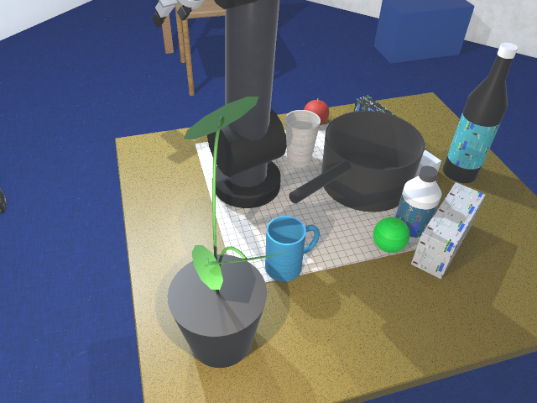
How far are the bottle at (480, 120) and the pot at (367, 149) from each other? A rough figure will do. 254mm
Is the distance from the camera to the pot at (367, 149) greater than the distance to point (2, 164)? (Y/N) N
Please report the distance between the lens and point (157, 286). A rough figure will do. 846mm
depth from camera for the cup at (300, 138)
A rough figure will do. 1020mm
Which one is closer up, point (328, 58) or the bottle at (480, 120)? the bottle at (480, 120)
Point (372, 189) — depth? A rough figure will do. 946mm
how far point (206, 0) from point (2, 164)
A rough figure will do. 1261mm
